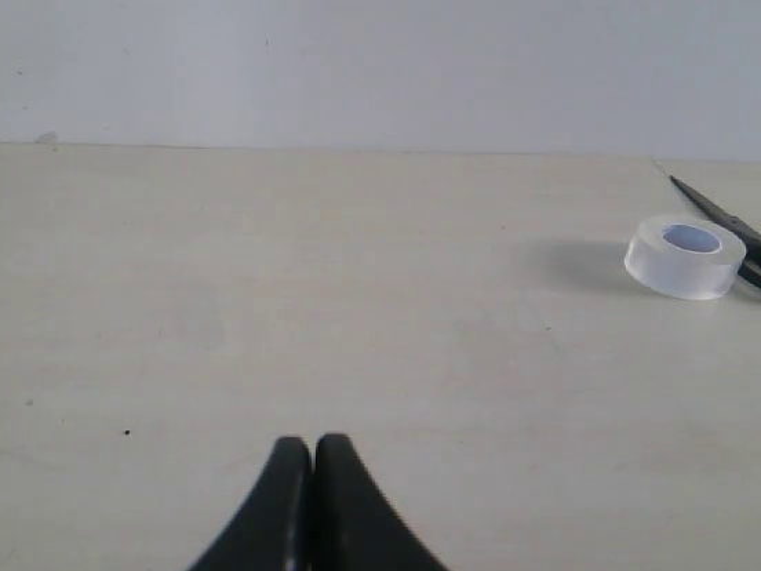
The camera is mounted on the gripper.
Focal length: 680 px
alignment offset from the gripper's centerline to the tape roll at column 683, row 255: Right 25.6 cm, down 6.2 cm
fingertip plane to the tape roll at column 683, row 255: 35.1 cm
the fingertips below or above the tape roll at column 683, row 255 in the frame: Below
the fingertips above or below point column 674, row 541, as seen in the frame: Above
